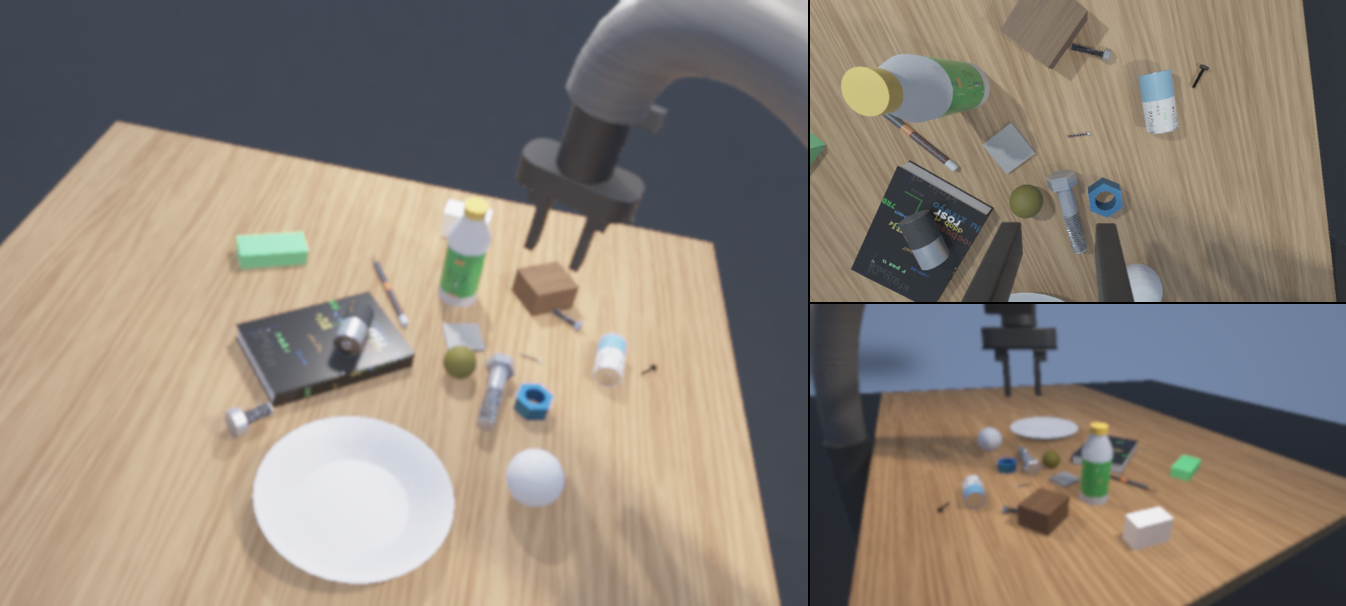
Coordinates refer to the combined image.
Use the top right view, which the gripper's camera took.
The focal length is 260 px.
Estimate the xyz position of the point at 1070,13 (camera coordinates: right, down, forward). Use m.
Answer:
(-0.007, -0.125, 0.236)

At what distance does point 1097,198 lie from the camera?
325mm

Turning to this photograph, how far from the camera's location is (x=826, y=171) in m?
0.330

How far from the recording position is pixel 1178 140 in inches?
11.84

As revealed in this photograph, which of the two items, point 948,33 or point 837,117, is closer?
point 948,33

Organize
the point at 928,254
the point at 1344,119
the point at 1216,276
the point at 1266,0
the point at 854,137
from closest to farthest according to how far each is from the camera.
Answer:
1. the point at 1266,0
2. the point at 928,254
3. the point at 854,137
4. the point at 1216,276
5. the point at 1344,119

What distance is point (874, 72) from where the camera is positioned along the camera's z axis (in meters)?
0.156

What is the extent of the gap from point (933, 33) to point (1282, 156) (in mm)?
420

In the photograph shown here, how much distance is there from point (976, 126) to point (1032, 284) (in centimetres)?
23.1

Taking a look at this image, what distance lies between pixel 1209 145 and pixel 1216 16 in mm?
137

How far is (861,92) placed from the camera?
0.160m

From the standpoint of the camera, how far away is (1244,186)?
1.026ft

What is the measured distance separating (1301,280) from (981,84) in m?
0.475

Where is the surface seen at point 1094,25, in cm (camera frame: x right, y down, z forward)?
(1.7, -13.2, 27.2)

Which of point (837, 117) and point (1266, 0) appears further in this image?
point (837, 117)

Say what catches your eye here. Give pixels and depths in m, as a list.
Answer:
- bolt [1081,134]: 0.300 m
- bottle [916,88]: 0.181 m
- battery [1158,102]: 0.258 m
- nut [1105,205]: 0.317 m
- tile [1009,148]: 0.307 m
- ball [1026,201]: 0.288 m

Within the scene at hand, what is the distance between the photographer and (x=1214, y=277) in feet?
1.144

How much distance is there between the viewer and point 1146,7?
265 millimetres
